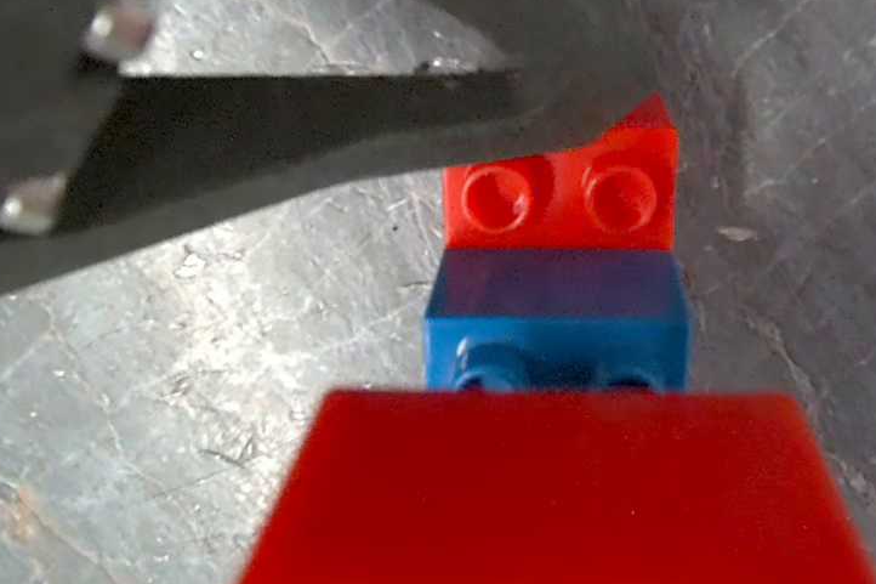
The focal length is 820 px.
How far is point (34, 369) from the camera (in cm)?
14.2
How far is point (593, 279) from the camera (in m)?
0.10
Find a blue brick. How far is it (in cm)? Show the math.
Position in the image: (534, 319)
Edge pixels: (426, 318), (690, 320)
Apparent span = sqrt((690 - 426)^2 + (320 - 318)^2) = 264 px
Physical span ≈ 3.1 cm
Distance = focal length * physical span / apparent span = 820 * 3.1 / 264 = 9.6 cm
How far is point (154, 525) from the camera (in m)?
0.15
